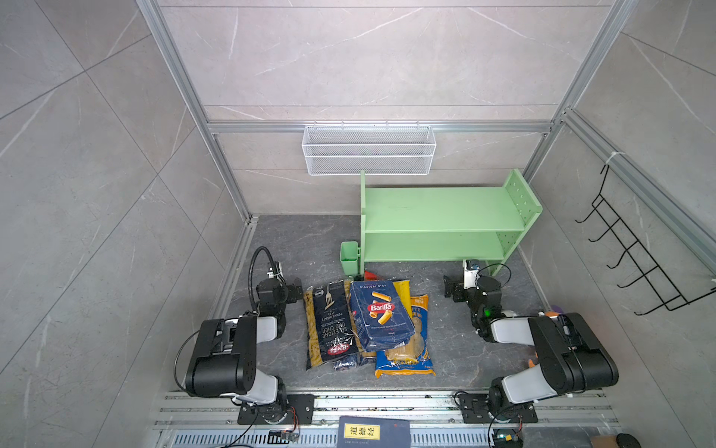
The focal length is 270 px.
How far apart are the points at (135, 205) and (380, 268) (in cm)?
75.9
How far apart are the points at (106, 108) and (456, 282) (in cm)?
98.9
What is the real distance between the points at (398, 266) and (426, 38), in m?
0.733
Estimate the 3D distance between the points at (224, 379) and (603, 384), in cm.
61.8
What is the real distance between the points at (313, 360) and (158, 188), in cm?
64.5
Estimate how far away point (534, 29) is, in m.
0.743
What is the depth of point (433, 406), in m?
0.765
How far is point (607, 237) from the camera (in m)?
0.770
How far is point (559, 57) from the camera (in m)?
0.789
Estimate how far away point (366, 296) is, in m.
0.827
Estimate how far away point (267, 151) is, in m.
1.026
